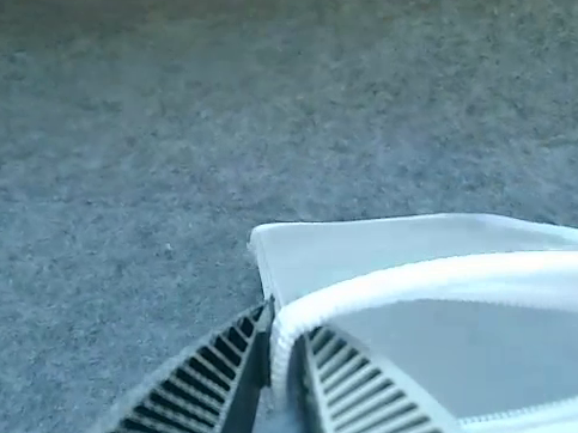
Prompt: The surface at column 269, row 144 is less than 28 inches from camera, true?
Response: yep

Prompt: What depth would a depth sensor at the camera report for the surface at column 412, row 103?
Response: 14.2 inches

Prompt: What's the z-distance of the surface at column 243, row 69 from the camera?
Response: 16.3 inches

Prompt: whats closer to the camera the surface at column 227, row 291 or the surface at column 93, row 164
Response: the surface at column 227, row 291

